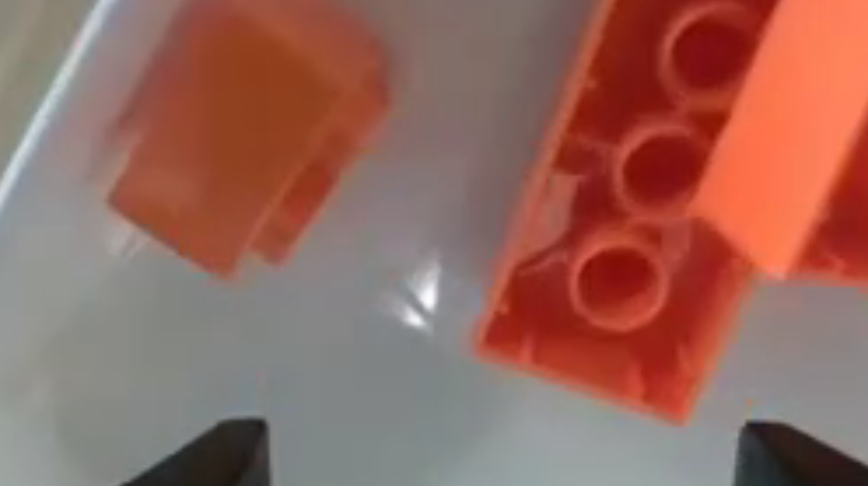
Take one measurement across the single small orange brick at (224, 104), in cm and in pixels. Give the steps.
True span ≈ 2.9 cm
Edge pixels: (153, 58), (338, 177)
Span in the image = sqrt((338 - 153)^2 + (177 - 58)^2) = 220 px
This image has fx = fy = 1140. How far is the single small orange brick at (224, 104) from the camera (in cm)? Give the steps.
Distance = focal length * true span / span in the image = 1140 * 2.9 / 220 = 15.0 cm
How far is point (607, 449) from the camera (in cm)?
19.6
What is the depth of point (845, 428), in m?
0.185
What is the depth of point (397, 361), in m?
0.193
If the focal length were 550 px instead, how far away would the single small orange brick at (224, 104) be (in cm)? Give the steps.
Distance = focal length * true span / span in the image = 550 * 2.9 / 220 = 7.2 cm
